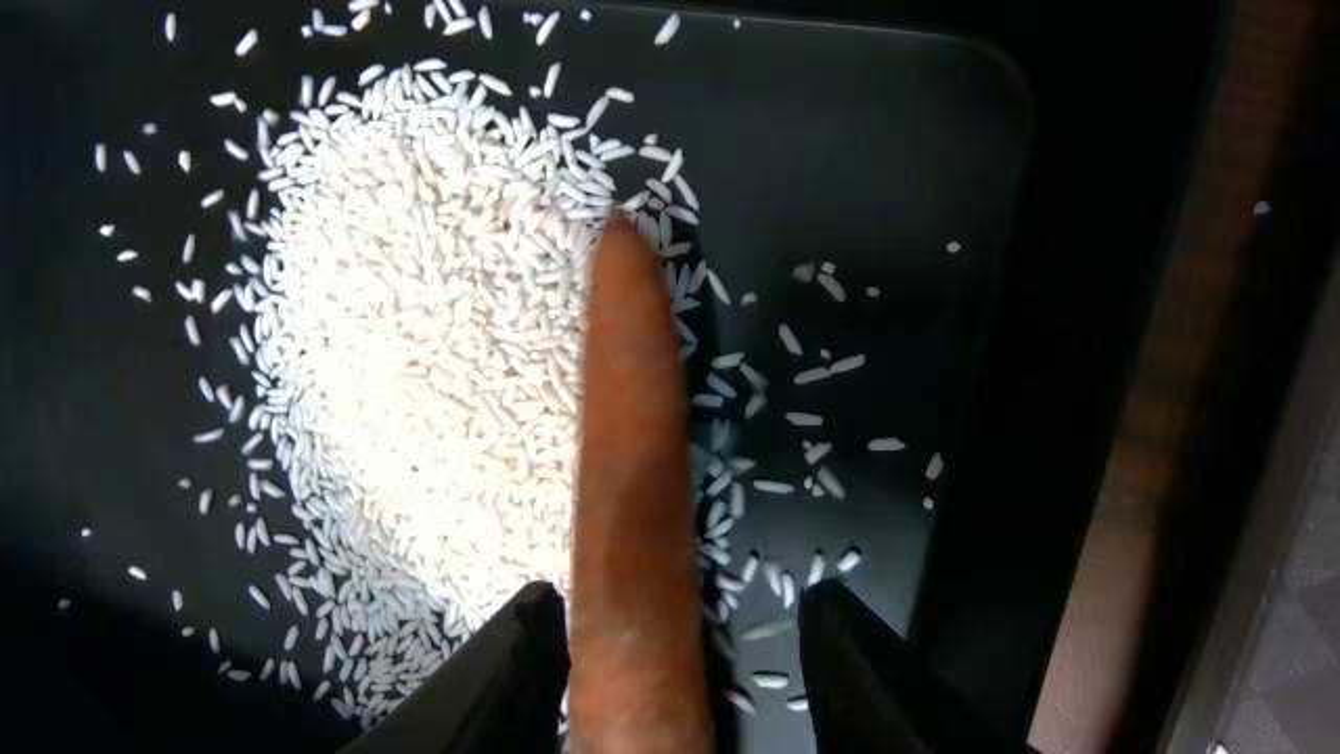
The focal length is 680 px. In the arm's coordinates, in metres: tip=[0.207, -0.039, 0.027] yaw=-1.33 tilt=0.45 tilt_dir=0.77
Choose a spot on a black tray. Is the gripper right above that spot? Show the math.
Black tray: pixel (920, 145)
Spot straight below the gripper: (704, 559)
Offset right in the picture ~ 0.034 m
Offset up in the picture ~ 0.073 m
Picture right, in the arm's axes = (cos(yaw), sin(yaw)) = (cos(-1.33), sin(-1.33)) = (0.238, -0.971)
Picture up, in the arm's axes = (-sin(yaw), cos(yaw)) = (0.971, 0.238)
Move = offset right * picture right + offset up * picture up = 0.034 * (0.238, -0.971) + 0.073 * (0.971, 0.238) = (0.079, -0.016) m
New position = tip + move = (0.207, -0.039) + (0.079, -0.016) = (0.286, -0.055) m
Distance to move = sqrt(0.079**2 + (-0.016)**2) = 0.081 m
Lined up (within 0.02 m)? 0.081 >= 0.02, so no
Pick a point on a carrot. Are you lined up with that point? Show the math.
Carrot: pixel (635, 438)
Spot straight below the gripper: (704, 559)
Offset right in the picture ~ -0.011 m
Offset up in the picture ~ 0.022 m
Picture right, in the arm's axes = (cos(yaw), sin(yaw)) = (cos(-1.33), sin(-1.33)) = (0.238, -0.971)
Picture up, in the arm's axes = (-sin(yaw), cos(yaw)) = (0.971, 0.238)
Move = offset right * picture right + offset up * picture up = -0.011 * (0.238, -0.971) + 0.022 * (0.971, 0.238) = (0.019, 0.016) m
New position = tip + move = (0.207, -0.039) + (0.019, 0.016) = (0.226, -0.023) m
Distance to move = sqrt(0.019**2 + 0.016**2) = 0.025 m
Lined up (within 0.02 m)? 0.025 >= 0.02, so no
